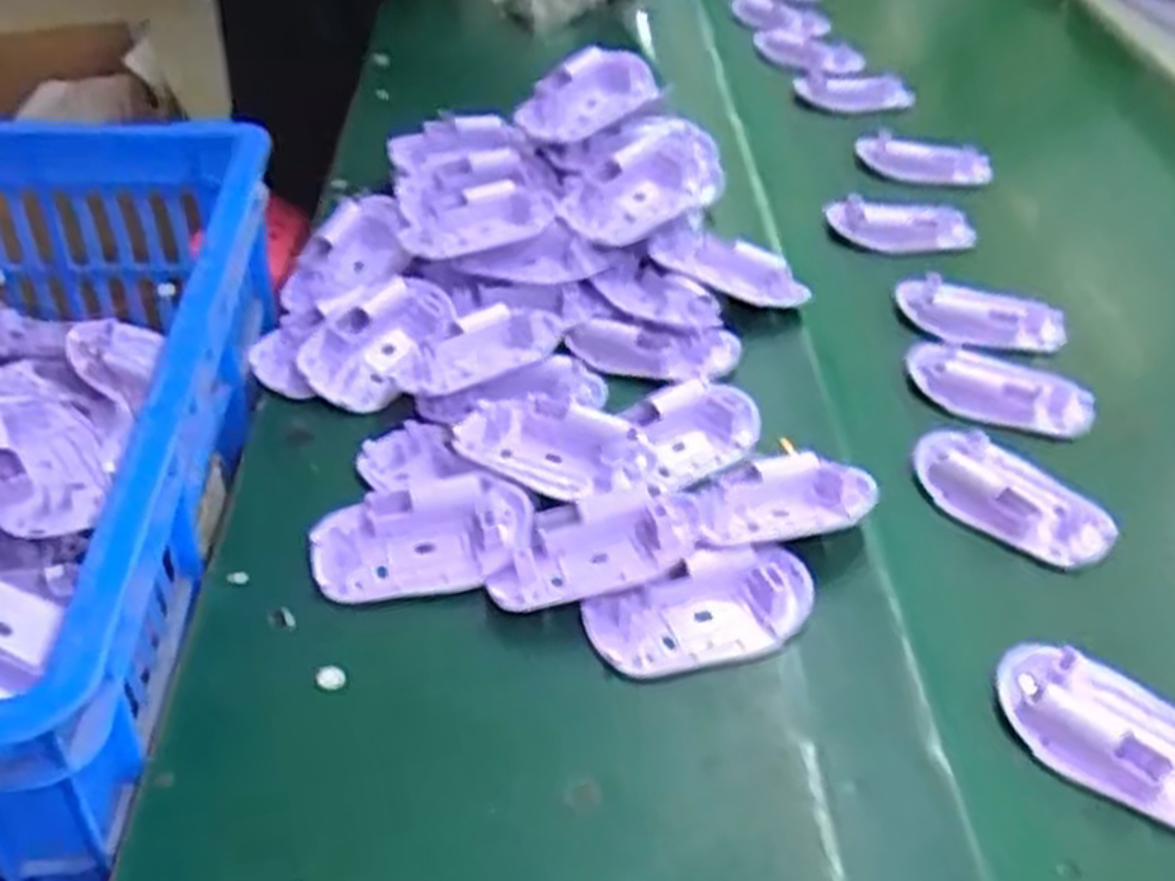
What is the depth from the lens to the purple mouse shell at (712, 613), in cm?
48.2
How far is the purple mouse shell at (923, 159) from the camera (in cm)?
83.4
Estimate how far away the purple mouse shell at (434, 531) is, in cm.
50.6
